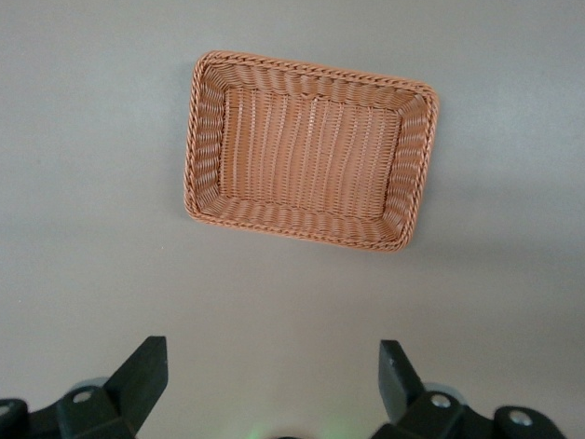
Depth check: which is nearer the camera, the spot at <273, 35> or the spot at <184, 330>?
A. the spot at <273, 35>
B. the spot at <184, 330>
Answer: A.
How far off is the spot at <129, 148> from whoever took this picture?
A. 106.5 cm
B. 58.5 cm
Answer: B.
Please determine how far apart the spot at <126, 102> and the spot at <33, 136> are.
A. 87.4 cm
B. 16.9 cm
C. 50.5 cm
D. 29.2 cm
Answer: B.
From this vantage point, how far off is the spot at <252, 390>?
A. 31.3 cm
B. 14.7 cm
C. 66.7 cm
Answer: C.
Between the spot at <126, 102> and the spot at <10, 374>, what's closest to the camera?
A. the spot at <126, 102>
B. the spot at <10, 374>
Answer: A.
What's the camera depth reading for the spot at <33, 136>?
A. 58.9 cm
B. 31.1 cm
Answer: A.
